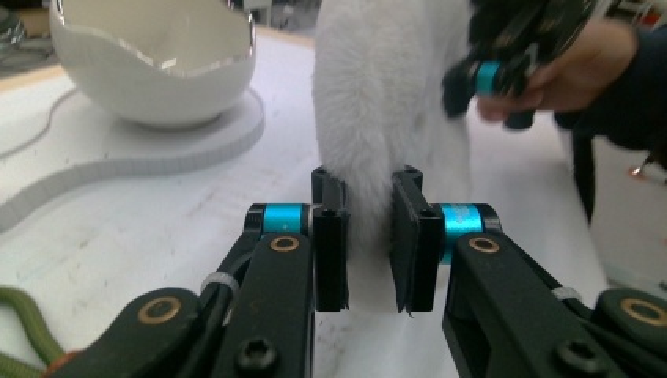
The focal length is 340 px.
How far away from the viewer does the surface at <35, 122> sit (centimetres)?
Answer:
It's roughly 26.0 centimetres from the lens.
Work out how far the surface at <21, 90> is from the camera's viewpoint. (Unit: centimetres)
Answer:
Looks like 29.9 centimetres.
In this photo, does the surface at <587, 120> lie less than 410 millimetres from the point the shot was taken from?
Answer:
yep
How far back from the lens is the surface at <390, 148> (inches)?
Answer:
Around 4.5 inches.
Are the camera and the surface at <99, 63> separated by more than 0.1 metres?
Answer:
yep
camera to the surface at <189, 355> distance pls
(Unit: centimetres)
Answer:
It's roughly 5.4 centimetres from the lens.
